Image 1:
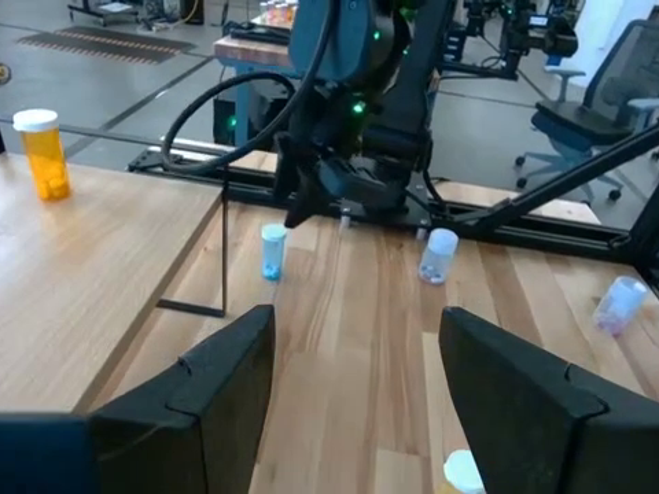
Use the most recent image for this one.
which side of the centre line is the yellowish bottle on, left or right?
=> left
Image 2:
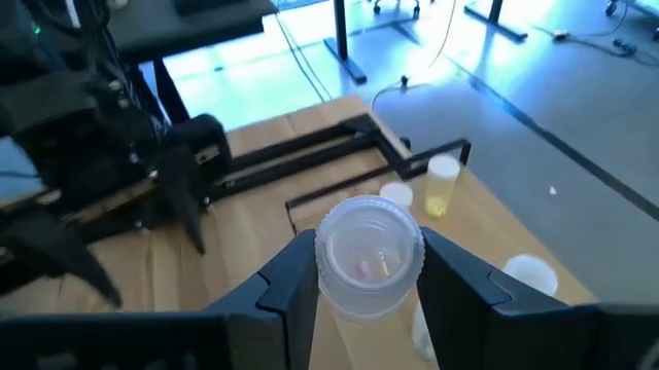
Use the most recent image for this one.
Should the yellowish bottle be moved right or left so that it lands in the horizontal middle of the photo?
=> left
